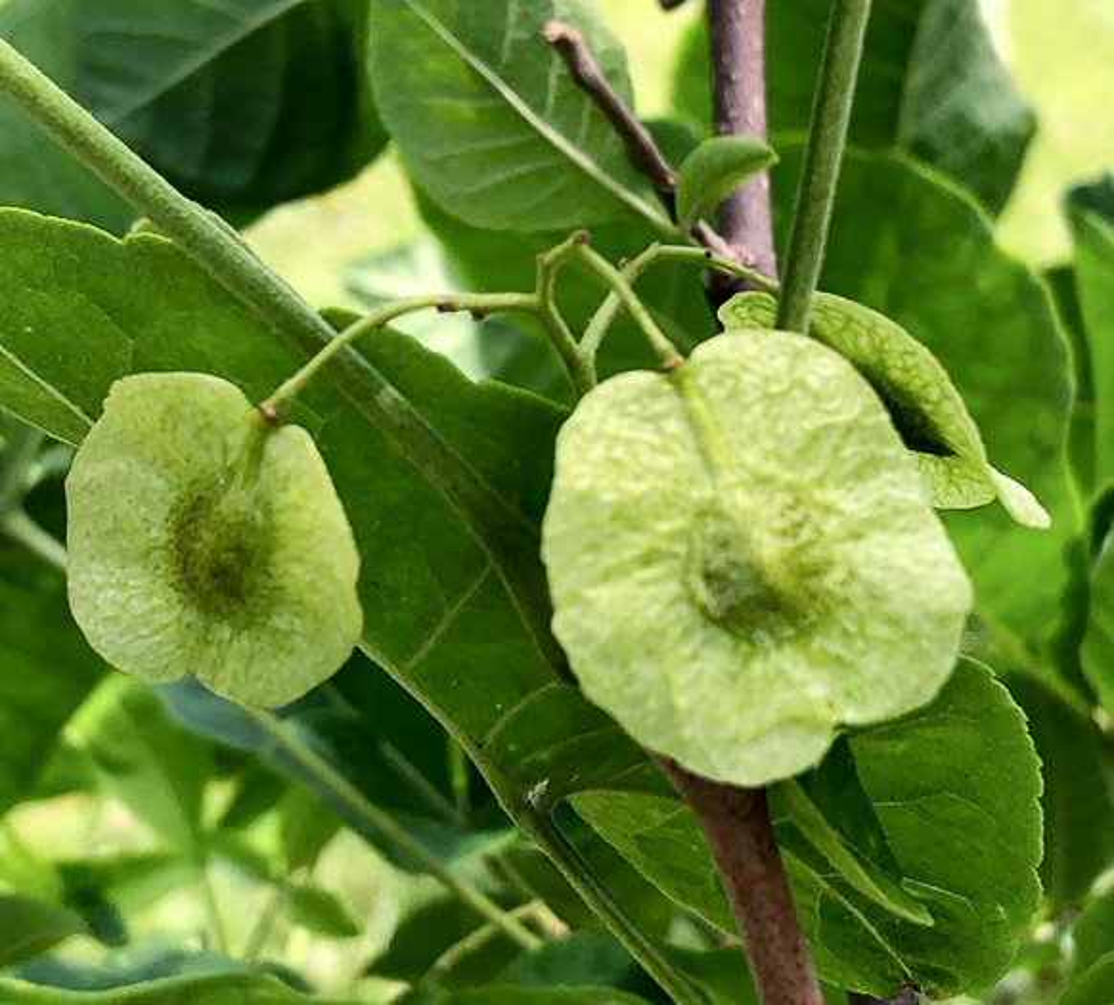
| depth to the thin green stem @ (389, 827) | 17.5 cm |
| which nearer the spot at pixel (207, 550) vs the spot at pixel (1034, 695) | The spot at pixel (207, 550) |
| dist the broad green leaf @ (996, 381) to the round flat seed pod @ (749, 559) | 6.9 cm |
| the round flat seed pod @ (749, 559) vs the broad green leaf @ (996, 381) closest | The round flat seed pod |
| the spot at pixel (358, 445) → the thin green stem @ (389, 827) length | 6.3 cm |
